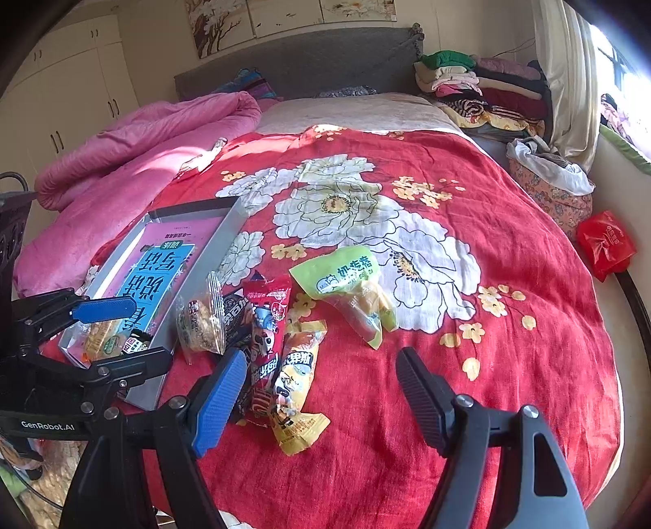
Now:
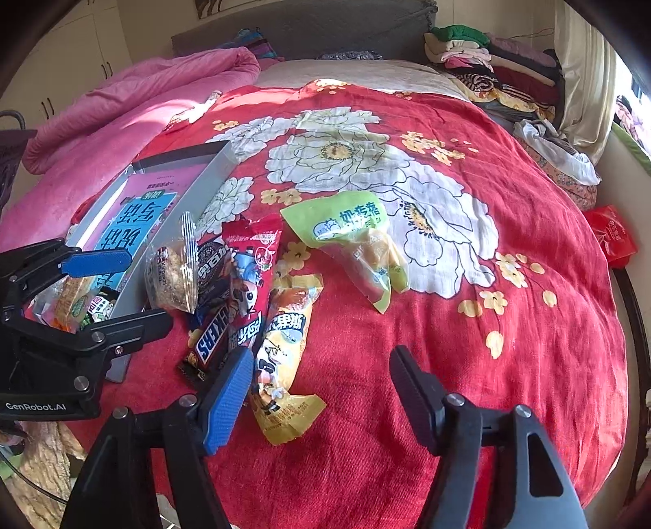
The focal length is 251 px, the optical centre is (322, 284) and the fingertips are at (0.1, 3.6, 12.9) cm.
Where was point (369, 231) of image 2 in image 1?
[362, 283]
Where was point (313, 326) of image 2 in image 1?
[319, 362]
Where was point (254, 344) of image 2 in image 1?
[272, 377]
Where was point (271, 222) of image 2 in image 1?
[282, 281]
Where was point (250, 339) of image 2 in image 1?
[269, 373]
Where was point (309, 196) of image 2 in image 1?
[312, 252]
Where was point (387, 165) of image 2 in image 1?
[379, 217]
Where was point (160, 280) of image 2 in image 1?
[193, 328]
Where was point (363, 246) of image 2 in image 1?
[358, 296]
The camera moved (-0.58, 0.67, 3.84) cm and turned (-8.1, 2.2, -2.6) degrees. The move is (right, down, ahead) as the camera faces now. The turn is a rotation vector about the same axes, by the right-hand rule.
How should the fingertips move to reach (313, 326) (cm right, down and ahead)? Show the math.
In image 1: (319, 362)
Lens distortion: small
Corrected for the turn = (319, 362) rotated by (8.1, -2.2, 2.6) degrees = (307, 324)
Disparity in x = 307 - 313 = -6 px, too small to triangulate
Estimated depth ~ 15.6 cm
Right of the camera = (x - centre x) * depth / focal length = (313 - 322) * 15.6 / 251 = -0.6 cm
Down from the camera = (y - centre y) * depth / focal length = (326 - 284) * 15.6 / 251 = 2.6 cm
From the fingertips = (right, down, depth) - fingertips = (-0.6, 2.6, 15.6) - (0.1, 3.6, 12.9) = (-0.7, -1.0, 2.7) cm
Between the fingers? no
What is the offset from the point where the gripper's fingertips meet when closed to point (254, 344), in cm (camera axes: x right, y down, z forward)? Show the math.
In image 1: (272, 377)
Lens distortion: small
Corrected for the turn = (272, 377) rotated by (8.1, -2.2, 2.6) degrees = (261, 337)
Disparity in x = 261 - 254 = 7 px, too small to triangulate
Estimated depth ~ 12.8 cm
Right of the camera ~ -3.7 cm
Down from the camera ~ 3.2 cm
From the fingertips = (right, down, depth) - fingertips = (-3.7, 3.2, 12.8) - (0.1, 3.6, 12.9) = (-3.8, -0.4, -0.1) cm
Between the fingers? maybe
